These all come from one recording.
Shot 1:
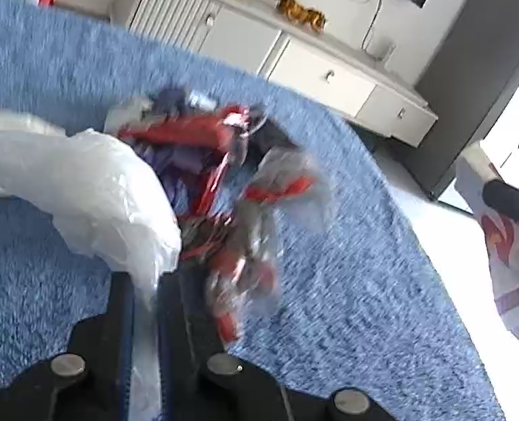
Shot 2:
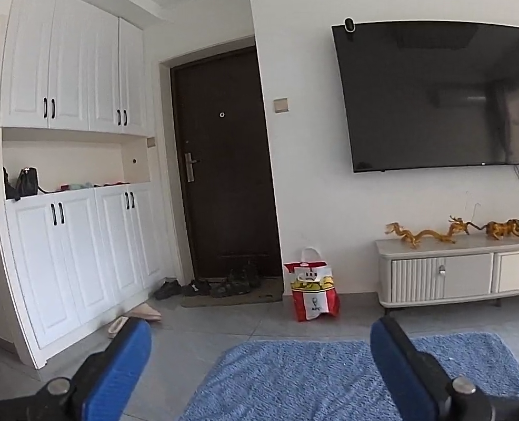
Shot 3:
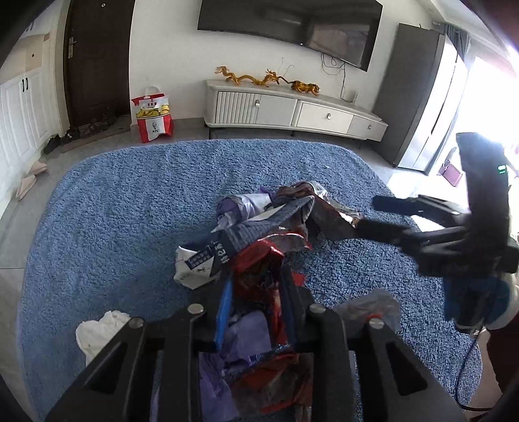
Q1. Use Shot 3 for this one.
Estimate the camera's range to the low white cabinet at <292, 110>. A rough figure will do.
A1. The camera's distance to the low white cabinet at <292, 110> comes out to 1.29 metres.

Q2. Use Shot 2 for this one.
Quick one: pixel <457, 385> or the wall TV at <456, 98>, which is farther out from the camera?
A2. Measured from the camera, the farther of the wall TV at <456, 98> and pixel <457, 385> is the wall TV at <456, 98>.

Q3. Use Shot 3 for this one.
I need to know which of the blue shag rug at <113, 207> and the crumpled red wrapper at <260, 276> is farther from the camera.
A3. Ranking the blue shag rug at <113, 207> and the crumpled red wrapper at <260, 276> by depth, the farther comes out as the blue shag rug.

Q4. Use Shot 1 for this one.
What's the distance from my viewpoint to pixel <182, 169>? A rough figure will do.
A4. Along the camera's viewing axis, pixel <182, 169> is 0.24 metres out.

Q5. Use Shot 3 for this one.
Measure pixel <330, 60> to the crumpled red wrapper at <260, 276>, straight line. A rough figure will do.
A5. The straight-line distance between pixel <330, 60> and the crumpled red wrapper at <260, 276> is 1.94 metres.

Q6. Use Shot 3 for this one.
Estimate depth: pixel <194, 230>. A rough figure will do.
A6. The estimated depth of pixel <194, 230> from the camera is 0.20 metres.

